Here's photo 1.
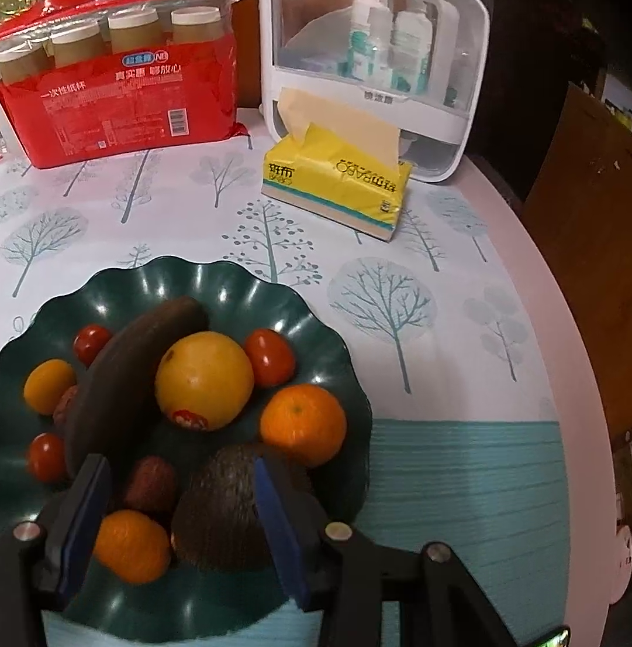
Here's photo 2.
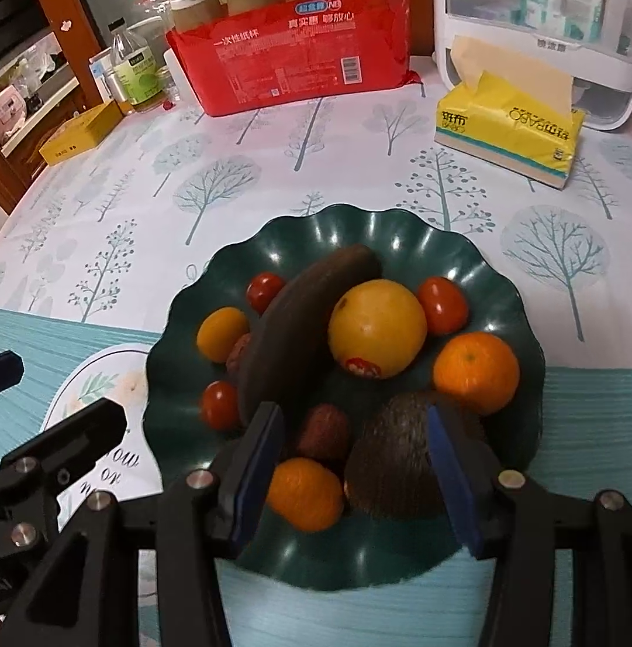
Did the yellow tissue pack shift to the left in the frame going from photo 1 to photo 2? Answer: no
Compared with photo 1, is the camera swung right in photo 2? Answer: no
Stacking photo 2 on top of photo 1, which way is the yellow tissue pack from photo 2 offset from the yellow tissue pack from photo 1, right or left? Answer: right
